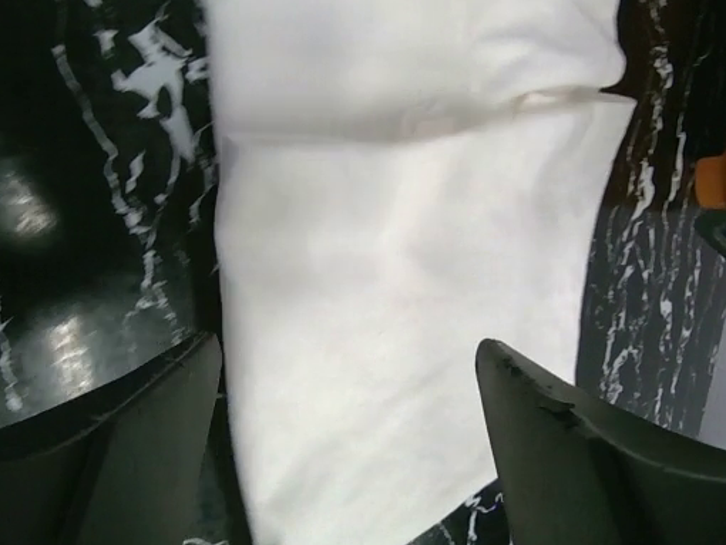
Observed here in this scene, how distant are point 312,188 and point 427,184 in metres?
0.06

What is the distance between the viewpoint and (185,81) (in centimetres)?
16.9

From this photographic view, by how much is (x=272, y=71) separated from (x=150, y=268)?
0.07 meters

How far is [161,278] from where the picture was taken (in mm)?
179

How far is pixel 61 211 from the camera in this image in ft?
0.51

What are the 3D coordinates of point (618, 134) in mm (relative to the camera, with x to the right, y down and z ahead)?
(143, -77, 311)

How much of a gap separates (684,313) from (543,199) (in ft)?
1.05

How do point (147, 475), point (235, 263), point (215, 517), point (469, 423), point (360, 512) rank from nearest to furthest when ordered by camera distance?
point (147, 475) → point (235, 263) → point (215, 517) → point (360, 512) → point (469, 423)

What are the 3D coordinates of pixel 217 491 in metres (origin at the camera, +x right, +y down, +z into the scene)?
(-0.057, 0.086, 0.215)

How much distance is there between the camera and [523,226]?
0.922 feet

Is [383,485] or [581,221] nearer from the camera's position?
[383,485]

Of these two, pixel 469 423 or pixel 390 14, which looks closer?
pixel 390 14

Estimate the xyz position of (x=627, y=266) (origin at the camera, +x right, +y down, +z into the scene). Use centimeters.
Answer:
(19.5, -0.4, 41.2)

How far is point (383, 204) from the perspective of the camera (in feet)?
0.72

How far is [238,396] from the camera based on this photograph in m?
0.19

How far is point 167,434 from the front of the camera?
0.11 m

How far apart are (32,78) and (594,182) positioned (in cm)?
27.4

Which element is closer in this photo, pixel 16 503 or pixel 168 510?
pixel 16 503

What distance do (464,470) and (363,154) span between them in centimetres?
17.2

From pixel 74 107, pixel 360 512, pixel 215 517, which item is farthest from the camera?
pixel 360 512

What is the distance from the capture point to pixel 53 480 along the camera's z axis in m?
0.07

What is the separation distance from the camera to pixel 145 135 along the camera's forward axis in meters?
0.17

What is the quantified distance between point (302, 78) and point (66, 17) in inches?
2.86
